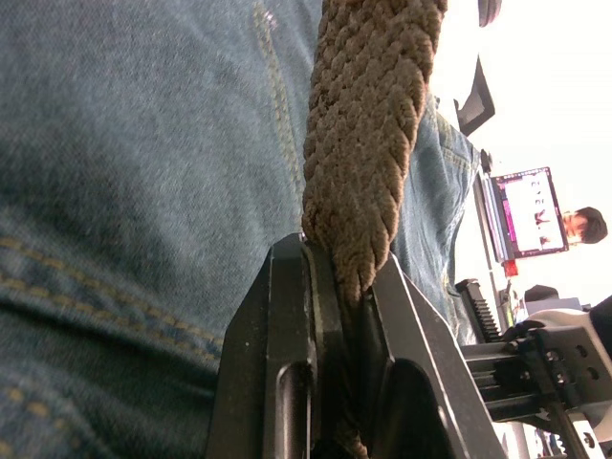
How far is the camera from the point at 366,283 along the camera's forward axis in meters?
0.065

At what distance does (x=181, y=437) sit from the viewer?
3.86 inches

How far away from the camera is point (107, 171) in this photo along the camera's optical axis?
0.312ft

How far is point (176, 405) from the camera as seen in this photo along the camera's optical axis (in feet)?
0.325

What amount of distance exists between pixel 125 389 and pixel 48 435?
0.72 inches

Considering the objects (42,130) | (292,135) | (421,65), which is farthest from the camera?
(292,135)

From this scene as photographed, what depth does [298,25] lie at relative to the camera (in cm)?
20.0

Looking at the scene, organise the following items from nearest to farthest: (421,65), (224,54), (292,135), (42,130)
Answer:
(421,65), (42,130), (224,54), (292,135)

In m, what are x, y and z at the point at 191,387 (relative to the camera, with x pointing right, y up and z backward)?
(-0.031, -0.043, -0.103)

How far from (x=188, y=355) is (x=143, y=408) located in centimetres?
1.7

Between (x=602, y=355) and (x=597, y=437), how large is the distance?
3.7 centimetres

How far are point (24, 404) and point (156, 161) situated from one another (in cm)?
6.6

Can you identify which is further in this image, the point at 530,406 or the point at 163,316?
the point at 530,406

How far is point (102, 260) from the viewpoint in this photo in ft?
0.298

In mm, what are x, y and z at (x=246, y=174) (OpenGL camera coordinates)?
(-22, 21, -145)

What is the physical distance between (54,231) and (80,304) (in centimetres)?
1.7

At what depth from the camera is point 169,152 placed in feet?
0.378

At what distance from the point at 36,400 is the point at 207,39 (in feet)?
0.405

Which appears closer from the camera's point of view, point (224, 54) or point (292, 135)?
point (224, 54)

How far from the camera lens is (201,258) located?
4.62 inches

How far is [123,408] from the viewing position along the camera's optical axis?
0.289ft

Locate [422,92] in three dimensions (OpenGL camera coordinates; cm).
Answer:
(2.0, 2.3, -6.3)
